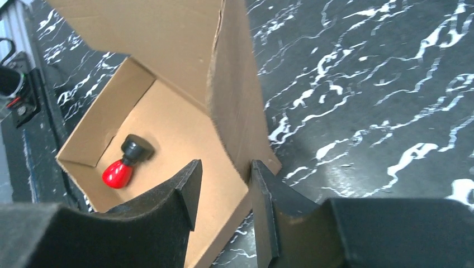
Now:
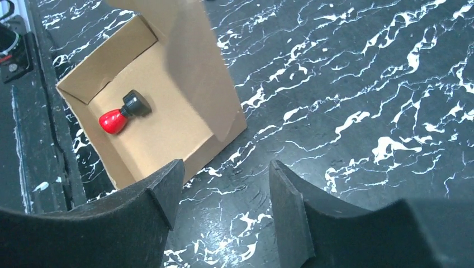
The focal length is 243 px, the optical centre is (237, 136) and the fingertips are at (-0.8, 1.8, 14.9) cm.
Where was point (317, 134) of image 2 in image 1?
[364, 178]
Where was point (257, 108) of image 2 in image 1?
[282, 144]
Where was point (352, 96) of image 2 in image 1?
[408, 121]
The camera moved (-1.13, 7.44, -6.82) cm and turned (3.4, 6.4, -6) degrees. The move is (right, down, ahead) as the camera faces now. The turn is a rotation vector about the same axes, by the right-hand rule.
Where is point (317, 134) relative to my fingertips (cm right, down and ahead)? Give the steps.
In image 1: (364, 178)
Lens distortion: small
Corrected for the turn = (364, 178) rotated by (-3.4, -6.4, 6) degrees = (327, 202)
Disparity in y = 202 − 134 = 68 px
Pixels from centre = 202 − 136 = 66 px
Depth = (focal length × move down − pixels from centre × move ahead) ÷ disparity = (243 × 7.44 − 66 × (-6.82)) ÷ 68 = (1807.92 − (-450.12)) ÷ 68 = 2258.04 ÷ 68 = 33.2 cm
Right of the camera = (x − centre x) × depth ÷ focal length = (317 − 237) × 33.2 ÷ 243 = 10.9 cm
Down from the camera = (y − centre y) × depth ÷ focal length = (134 − 136) × 33.2 ÷ 243 = -0.3 cm
Offset = (right, down, depth) − fingertips = (10.9, -0.3, 33.2) − (-0.8, 1.8, 14.9) = (11.7, -2.1, 18.3) cm
Between the fingers? no
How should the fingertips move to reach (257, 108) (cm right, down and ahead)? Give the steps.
In image 1: (282, 144)
Lens distortion: small
Corrected for the turn = (282, 144) rotated by (-3.4, -6.4, 6) degrees = (253, 161)
Disparity in y = 161 − 108 = 53 px
Pixels from centre = 161 − 136 = 25 px
Depth = (focal length × move down − pixels from centre × move ahead) ÷ disparity = (243 × 7.44 − 25 × (-6.82)) ÷ 53 = (1807.92 − (-170.5)) ÷ 53 = 1978.42 ÷ 53 = 37.3 cm
Right of the camera ≈ 3.2 cm
Down from the camera ≈ -4.4 cm
Offset = (right, down, depth) − fingertips = (3.2, -4.4, 37.3) − (-0.8, 1.8, 14.9) = (4.0, -6.2, 22.4) cm
Between the fingers? no
